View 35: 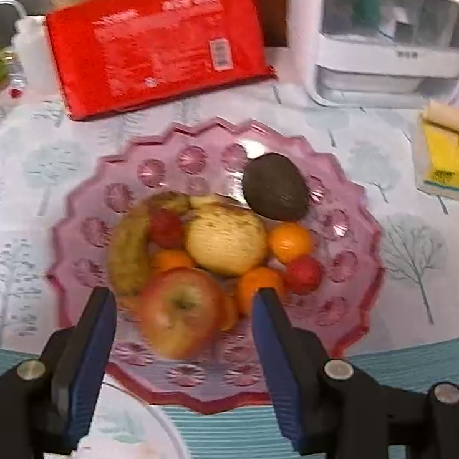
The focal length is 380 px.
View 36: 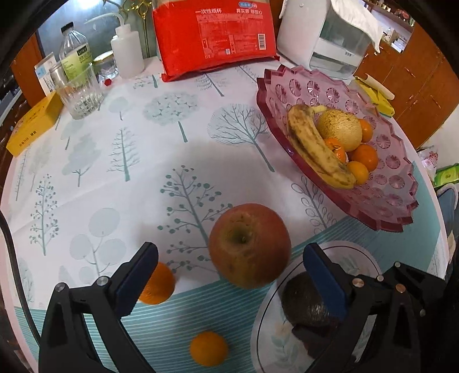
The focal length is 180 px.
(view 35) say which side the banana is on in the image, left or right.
left
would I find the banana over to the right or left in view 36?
right
